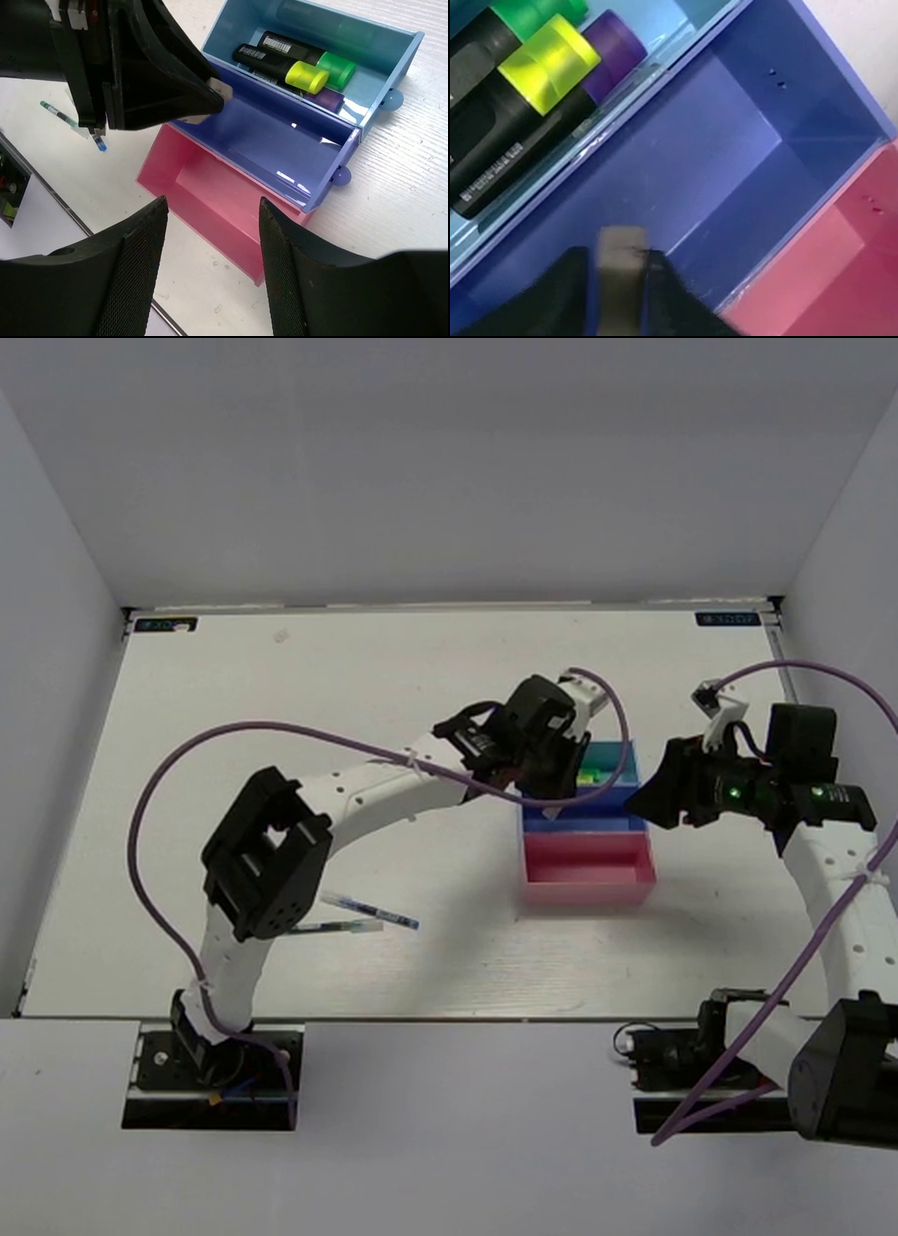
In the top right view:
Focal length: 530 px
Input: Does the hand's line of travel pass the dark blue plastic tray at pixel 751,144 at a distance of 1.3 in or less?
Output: no
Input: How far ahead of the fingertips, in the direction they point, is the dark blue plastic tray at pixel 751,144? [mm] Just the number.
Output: 102
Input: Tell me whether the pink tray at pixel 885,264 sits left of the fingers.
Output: no
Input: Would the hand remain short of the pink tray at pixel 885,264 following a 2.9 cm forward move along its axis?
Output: yes
